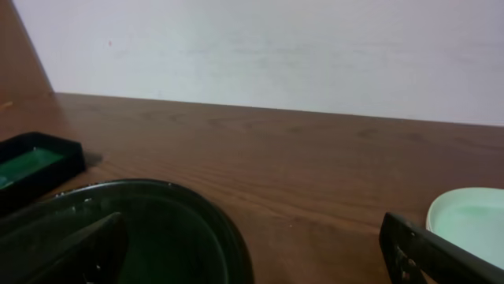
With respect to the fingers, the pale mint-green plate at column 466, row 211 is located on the right.
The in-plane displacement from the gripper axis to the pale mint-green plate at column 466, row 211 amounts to 10 in to the right and 5 in down.
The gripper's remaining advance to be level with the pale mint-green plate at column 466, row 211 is 7 in.
